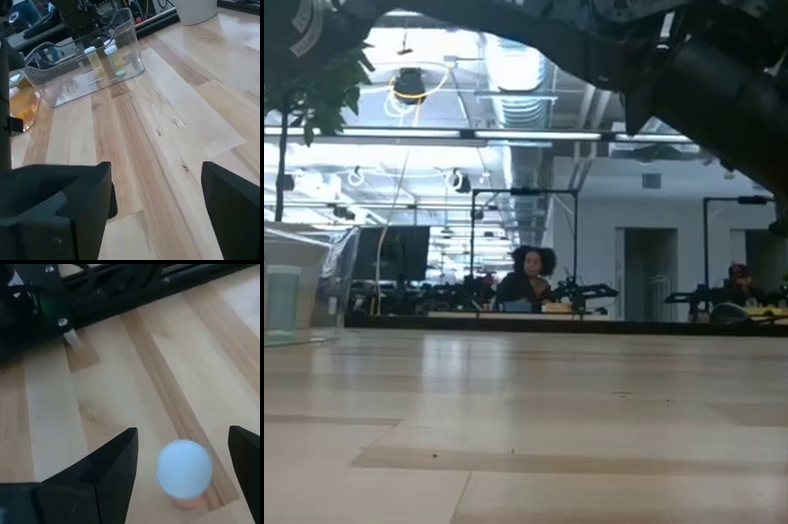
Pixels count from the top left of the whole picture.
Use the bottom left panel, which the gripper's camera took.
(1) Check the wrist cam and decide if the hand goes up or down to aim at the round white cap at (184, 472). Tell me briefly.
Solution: Down, in the image.
